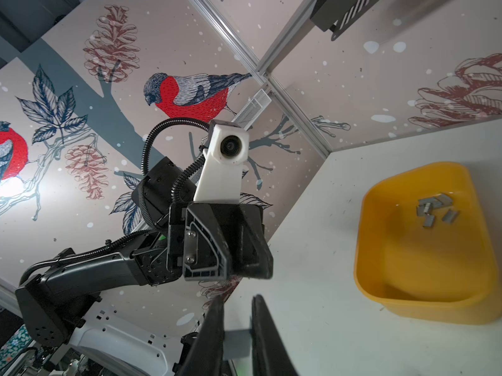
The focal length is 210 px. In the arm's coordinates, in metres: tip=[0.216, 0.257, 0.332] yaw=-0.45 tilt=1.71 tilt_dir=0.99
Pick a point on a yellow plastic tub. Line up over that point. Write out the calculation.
Yellow plastic tub: at (426, 309)
Spot straight below the gripper: below the picture
Error right in the picture ≈ 0.078 m
Error up in the picture ≈ 0.132 m
Picture right, in the arm's axes = (cos(yaw), sin(yaw)) = (cos(-0.45), sin(-0.45)) = (0.900, -0.435)
Picture up, in the arm's axes = (-sin(yaw), cos(yaw)) = (0.435, 0.900)
Move = error right · picture right + error up · picture up = 0.078 · (0.900, -0.435) + 0.132 · (0.435, 0.900) = (0.128, 0.085) m
Target = tip + move = (0.216, 0.257) + (0.128, 0.085) = (0.344, 0.342) m
Distance to move = √(0.128² + 0.085²) = 0.154 m
Already lined up (within 0.02 m)? 0.154 ≥ 0.02, so no
